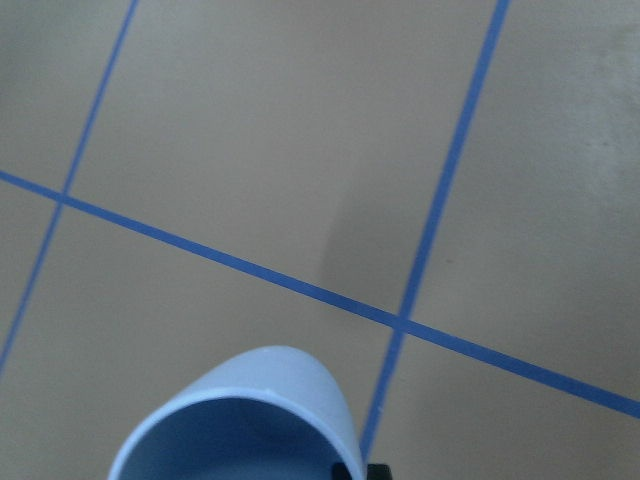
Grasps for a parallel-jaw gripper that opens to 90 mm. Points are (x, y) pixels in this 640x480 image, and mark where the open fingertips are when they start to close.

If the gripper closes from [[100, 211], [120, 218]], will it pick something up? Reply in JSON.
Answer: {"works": false, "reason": "too_narrow"}

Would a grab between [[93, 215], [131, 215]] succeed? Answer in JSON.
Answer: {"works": false, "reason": "too_narrow"}

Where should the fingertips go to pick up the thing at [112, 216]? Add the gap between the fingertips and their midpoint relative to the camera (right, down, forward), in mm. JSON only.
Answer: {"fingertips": [[118, 235], [124, 205]], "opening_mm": 34, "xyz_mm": [-212, -19, 492]}

